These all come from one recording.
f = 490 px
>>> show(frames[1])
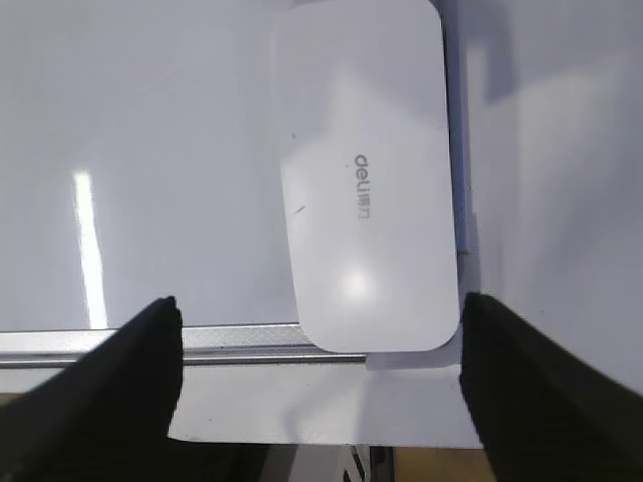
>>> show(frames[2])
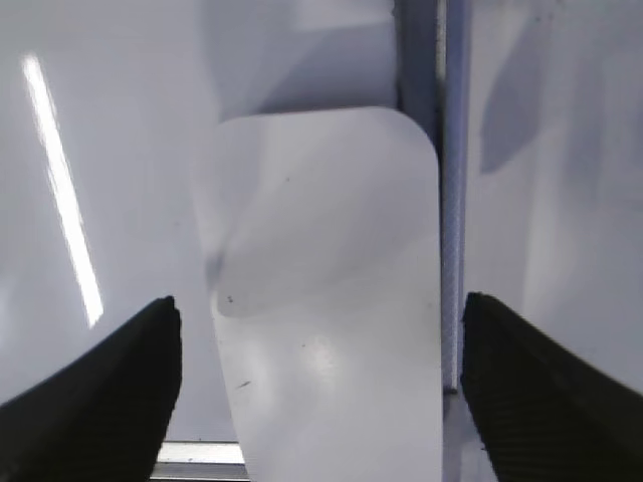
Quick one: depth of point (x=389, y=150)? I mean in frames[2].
Around 11.9 cm.
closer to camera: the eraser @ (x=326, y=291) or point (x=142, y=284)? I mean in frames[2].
The eraser @ (x=326, y=291).
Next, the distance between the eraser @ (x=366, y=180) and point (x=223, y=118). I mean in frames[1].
Around 7.5 cm.
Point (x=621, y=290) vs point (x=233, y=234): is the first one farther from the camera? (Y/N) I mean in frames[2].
Y.
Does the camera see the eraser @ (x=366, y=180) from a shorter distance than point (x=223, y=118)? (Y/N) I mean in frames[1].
Y.
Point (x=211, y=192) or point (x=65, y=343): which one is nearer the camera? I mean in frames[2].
Point (x=211, y=192).
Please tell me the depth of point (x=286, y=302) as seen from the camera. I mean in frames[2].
Around 13.2 cm.
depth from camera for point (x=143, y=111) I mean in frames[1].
Around 21.9 cm.
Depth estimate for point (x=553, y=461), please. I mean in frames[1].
Around 7.6 cm.
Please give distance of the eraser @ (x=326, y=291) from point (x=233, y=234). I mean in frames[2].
Around 2.8 cm.
